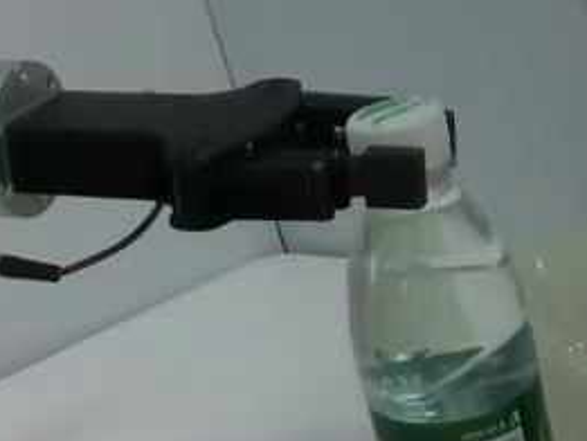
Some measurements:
Do you think the fruit plate near (583, 291) or the bottle near (464, 433) is closer to the camera? -> The bottle is the nearer one.
Which is the far one, the surface at (581, 61) or the surface at (158, 358)? -> The surface at (158, 358) is deeper.
Give me the difference in range between the surface at (178, 52) and the surface at (480, 403), the first being farther. -> Something like 572 mm.
